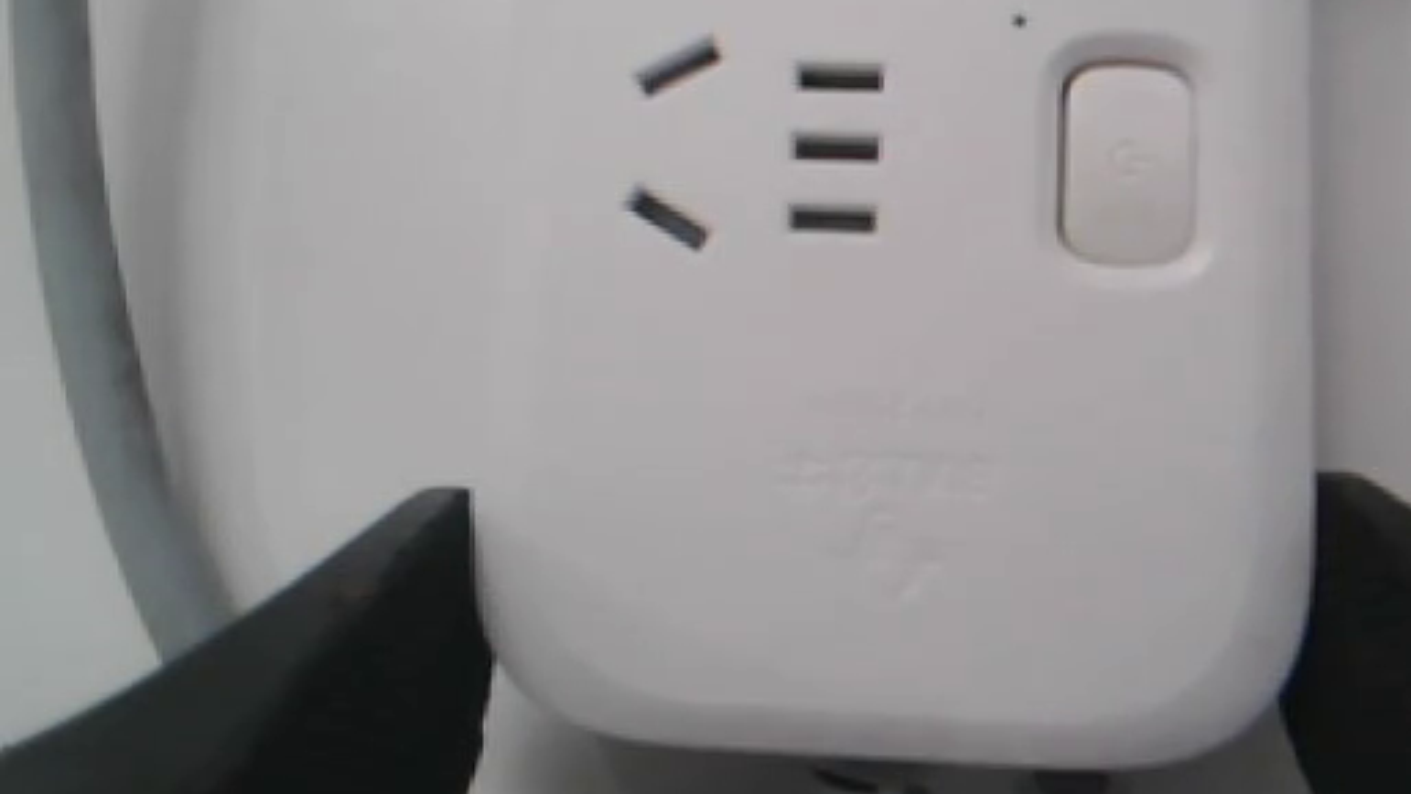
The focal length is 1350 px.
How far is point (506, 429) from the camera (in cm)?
11.2
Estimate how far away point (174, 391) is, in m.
0.142
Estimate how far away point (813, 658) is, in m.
0.106
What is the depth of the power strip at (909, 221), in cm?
11.4
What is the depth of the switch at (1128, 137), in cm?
11.6
